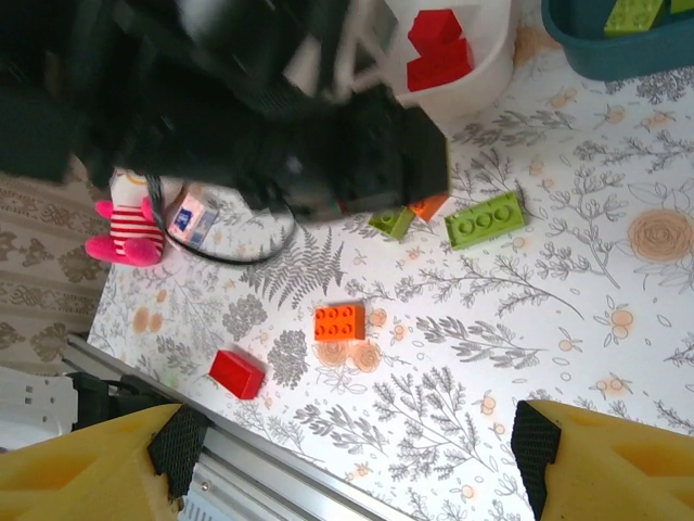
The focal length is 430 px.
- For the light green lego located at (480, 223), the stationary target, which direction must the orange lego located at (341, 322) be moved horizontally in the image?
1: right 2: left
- 1
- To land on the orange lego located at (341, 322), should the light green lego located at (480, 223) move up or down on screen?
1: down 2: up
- 1
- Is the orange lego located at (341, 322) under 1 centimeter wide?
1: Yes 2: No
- 2
